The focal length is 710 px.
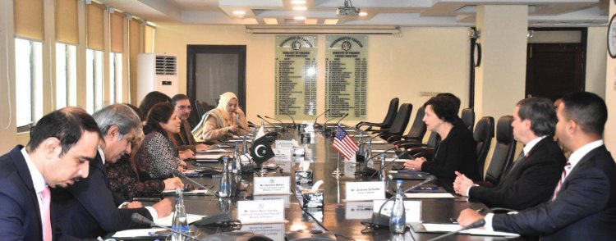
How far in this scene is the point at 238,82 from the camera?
1286 centimetres

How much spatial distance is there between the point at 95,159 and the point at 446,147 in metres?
2.61

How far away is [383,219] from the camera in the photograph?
109 inches

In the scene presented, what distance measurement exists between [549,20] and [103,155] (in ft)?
32.1

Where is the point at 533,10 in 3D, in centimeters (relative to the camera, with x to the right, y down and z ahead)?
(321, -157, 1013)

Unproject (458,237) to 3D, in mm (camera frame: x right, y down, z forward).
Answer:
(556, 432, 2625)

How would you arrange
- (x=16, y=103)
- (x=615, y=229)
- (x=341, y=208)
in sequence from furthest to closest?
(x=16, y=103), (x=341, y=208), (x=615, y=229)

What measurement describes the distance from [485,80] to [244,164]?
5.49 metres

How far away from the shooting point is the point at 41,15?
25.0 ft

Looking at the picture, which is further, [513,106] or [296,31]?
[296,31]

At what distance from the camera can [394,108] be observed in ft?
34.1

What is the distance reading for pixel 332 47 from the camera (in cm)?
1281

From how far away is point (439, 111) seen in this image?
4.84 meters

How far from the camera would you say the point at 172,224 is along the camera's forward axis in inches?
98.1

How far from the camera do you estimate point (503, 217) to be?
8.80 ft

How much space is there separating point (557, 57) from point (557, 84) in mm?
489

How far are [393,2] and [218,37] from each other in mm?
4323

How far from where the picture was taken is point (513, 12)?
30.3 ft

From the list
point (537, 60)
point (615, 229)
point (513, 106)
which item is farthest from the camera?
point (537, 60)

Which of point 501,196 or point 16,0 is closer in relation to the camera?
point 501,196

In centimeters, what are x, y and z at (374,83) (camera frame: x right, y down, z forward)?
(119, -67, 1283)

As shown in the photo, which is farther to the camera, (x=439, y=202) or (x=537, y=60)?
(x=537, y=60)

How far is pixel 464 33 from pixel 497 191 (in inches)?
374
